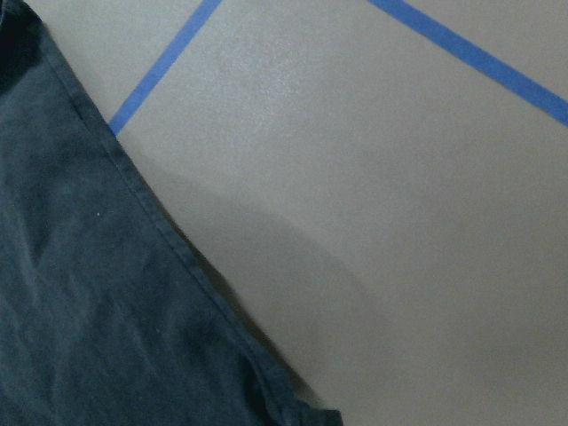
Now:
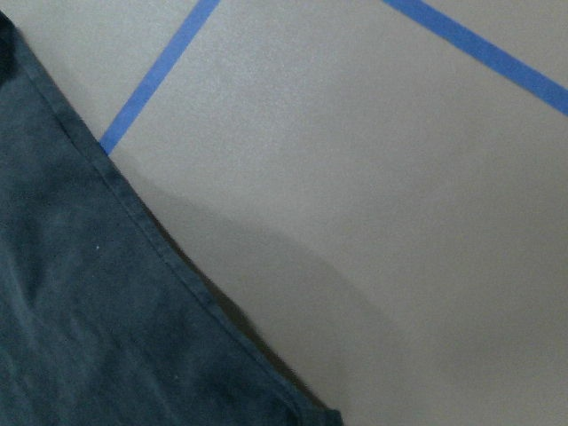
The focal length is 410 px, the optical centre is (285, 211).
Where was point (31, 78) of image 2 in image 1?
[52, 66]
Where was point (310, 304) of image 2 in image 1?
[288, 276]
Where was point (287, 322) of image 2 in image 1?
[266, 292]
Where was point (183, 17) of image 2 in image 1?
[189, 14]
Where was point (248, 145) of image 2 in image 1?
[240, 129]
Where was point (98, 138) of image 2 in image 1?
[108, 120]
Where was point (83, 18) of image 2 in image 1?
[102, 14]
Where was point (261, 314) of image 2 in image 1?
[243, 284]
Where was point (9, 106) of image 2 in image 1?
[31, 89]
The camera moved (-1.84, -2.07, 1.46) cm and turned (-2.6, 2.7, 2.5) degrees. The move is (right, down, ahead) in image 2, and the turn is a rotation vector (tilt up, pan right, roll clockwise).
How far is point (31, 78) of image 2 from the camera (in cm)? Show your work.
Match in image 1: (52, 66)
Lens distortion: small
With the camera's turn undone = (52, 66) rotated by (2.6, -2.7, -2.5) degrees = (15, 51)
Disparity in y = 51 - 78 = -27 px
Pixels from centre = 51 - 211 = -160 px
Depth = (focal length * move down - pixels from centre * move ahead) / disparity = (410 * (-2.07) - (-160) * 1.46) / (-27) = (-848.7 - (-233.6)) / (-27) = -615.1 / (-27) = 22.8 cm
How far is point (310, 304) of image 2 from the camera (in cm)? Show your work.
Match in image 1: (288, 276)
Lens distortion: small
With the camera's turn undone = (288, 276) rotated by (2.6, -2.7, -2.5) degrees = (271, 257)
Disparity in y = 257 - 304 = -47 px
Pixels from centre = 257 - 211 = 46 px
Depth = (focal length * move down - pixels from centre * move ahead) / disparity = (410 * (-2.07) - 46 * 1.46) / (-47) = (-848.7 - 67.16) / (-47) = -915.86 / (-47) = 19.5 cm
